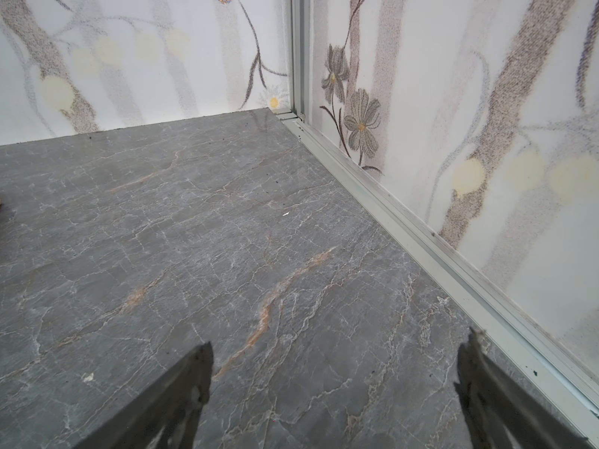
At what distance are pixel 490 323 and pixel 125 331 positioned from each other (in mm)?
309

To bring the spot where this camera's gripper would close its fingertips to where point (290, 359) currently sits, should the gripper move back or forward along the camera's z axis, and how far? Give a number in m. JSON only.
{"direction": "forward", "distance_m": 0.103}

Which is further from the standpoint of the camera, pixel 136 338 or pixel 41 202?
pixel 41 202

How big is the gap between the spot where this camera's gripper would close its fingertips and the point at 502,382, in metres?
0.06

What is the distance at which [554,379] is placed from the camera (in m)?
0.19

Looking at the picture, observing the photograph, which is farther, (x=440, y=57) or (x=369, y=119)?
(x=369, y=119)

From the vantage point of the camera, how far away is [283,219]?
303 mm

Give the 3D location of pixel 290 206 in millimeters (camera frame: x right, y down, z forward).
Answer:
(-8, -21, 318)

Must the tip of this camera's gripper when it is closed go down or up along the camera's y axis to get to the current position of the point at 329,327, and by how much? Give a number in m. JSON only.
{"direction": "down", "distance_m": 0.033}

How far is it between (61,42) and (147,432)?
54.1 cm

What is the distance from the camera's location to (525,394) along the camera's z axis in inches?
2.57

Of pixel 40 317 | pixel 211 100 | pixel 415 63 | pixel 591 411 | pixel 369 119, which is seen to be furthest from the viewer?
pixel 211 100

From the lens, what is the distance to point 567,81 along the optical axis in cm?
17.2

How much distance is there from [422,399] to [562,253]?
0.19 meters

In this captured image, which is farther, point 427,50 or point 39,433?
point 427,50

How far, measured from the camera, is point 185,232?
11.50 inches

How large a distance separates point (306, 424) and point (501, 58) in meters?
0.33

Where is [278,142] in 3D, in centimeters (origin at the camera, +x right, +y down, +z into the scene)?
(-3.2, -13.0, 43.2)

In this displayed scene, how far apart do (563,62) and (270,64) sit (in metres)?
0.48

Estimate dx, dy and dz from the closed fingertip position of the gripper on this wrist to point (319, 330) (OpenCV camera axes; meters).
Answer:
(0.006, 0.034, 0.116)

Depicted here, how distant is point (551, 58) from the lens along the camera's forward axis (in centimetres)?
17.7

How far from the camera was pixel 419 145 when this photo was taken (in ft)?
1.05

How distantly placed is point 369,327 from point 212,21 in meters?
0.53

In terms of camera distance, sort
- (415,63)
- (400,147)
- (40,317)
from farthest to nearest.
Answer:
(400,147) → (415,63) → (40,317)

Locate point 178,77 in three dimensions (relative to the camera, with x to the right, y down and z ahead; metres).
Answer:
(-0.213, -0.249, 0.482)

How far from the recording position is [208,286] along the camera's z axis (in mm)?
245

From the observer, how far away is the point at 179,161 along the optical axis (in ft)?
1.28
